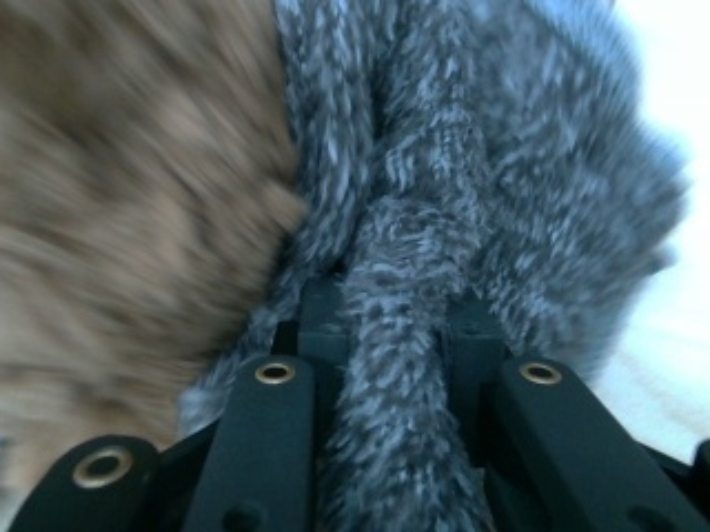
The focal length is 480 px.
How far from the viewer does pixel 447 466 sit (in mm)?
67

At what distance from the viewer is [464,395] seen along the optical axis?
0.08 metres

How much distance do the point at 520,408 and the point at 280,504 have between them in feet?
0.11

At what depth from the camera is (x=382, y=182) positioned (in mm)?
95

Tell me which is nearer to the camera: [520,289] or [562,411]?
[562,411]

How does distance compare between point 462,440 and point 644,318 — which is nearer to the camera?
point 462,440

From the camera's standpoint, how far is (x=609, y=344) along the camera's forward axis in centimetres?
12.0

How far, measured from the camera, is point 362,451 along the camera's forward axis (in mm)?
67

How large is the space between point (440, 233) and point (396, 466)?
4.3cm

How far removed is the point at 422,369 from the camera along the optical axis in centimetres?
7.4

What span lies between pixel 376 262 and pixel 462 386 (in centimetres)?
2.6

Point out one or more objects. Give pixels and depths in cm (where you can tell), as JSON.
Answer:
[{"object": "brown fur", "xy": [65, 200]}, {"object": "cloth", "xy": [444, 167], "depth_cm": 9.4}]

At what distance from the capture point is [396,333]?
3.02 inches

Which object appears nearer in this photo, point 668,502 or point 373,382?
point 668,502

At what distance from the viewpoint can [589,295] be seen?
0.11 m

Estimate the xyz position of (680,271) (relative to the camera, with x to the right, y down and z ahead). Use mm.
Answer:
(91, 2, 139)

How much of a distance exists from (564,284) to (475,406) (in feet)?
0.14

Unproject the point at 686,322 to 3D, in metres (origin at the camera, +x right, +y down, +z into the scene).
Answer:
(0.091, 0.015, 0.134)
